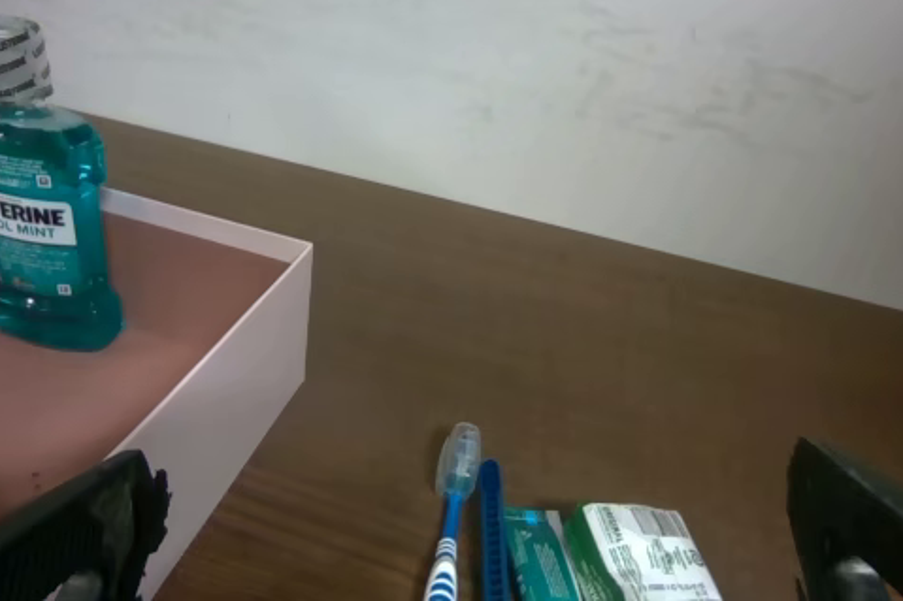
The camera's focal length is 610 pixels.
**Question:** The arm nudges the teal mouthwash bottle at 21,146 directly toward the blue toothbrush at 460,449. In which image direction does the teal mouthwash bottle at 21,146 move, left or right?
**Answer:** Right.

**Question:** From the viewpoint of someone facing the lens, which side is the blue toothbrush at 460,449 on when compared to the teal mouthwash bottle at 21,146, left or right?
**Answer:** Left.

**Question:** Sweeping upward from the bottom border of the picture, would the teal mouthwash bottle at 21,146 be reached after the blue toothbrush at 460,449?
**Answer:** Yes.

